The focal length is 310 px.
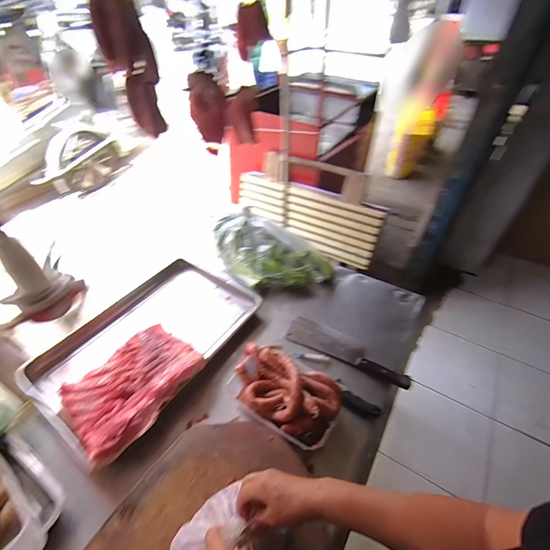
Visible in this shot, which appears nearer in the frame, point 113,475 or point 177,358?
point 113,475

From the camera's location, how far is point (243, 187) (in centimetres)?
178.4

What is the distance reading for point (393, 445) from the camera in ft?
4.045

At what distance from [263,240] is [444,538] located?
2.684 ft

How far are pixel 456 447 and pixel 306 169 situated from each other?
1395mm

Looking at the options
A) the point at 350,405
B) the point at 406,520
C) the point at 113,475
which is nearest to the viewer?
the point at 406,520

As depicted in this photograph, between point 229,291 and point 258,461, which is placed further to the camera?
point 229,291

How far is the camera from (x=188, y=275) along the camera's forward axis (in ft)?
3.531

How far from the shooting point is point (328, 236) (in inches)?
63.97

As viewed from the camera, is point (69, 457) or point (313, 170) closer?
point (69, 457)

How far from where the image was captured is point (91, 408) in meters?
0.719

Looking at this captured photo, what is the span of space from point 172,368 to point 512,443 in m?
1.394

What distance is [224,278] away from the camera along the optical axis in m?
1.037

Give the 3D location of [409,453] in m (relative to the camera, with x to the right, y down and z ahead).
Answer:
(0.529, 0.702, 1.216)

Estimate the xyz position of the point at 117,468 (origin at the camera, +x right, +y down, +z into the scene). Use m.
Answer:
(-0.322, 0.395, 0.632)

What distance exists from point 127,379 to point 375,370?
0.629m

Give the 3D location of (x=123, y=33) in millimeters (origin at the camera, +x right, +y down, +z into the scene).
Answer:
(-220, -351, 448)

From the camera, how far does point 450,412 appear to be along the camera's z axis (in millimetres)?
1336

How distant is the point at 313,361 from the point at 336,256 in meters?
0.905

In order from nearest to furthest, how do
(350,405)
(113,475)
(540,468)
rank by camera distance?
1. (113,475)
2. (350,405)
3. (540,468)

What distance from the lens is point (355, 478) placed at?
0.673m

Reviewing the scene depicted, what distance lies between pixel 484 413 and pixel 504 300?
74.0 cm

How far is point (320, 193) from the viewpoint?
160.0 cm
